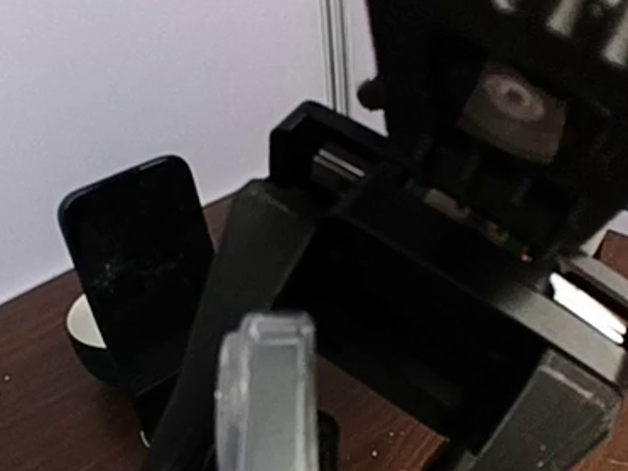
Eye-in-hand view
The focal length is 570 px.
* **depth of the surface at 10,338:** 49 cm
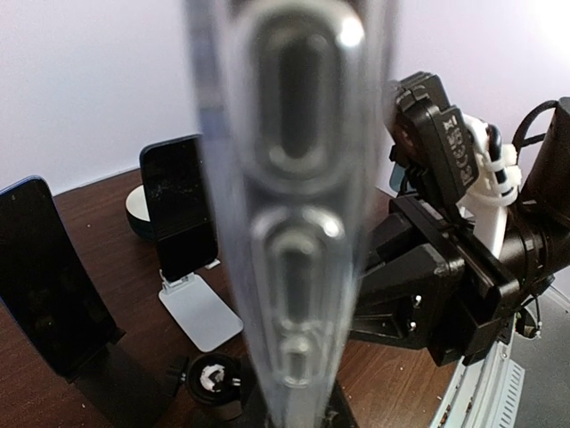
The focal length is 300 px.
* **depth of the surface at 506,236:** 14 cm
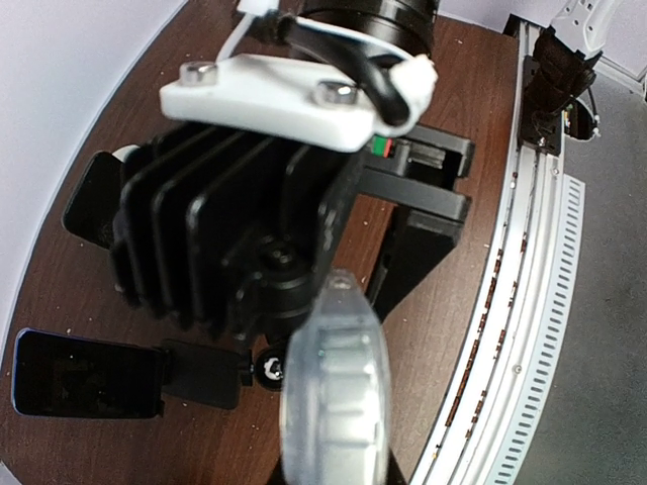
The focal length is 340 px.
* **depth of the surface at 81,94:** 48 cm
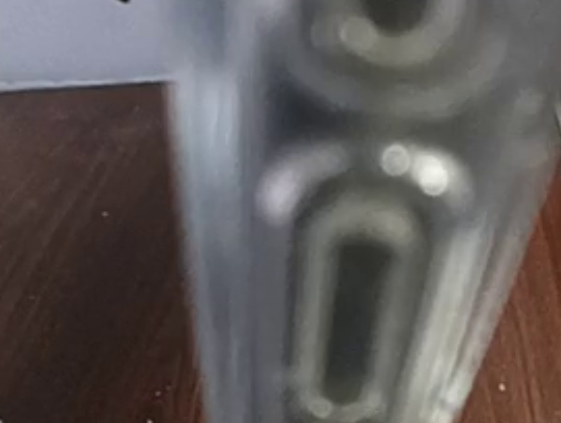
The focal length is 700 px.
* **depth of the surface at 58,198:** 61 cm
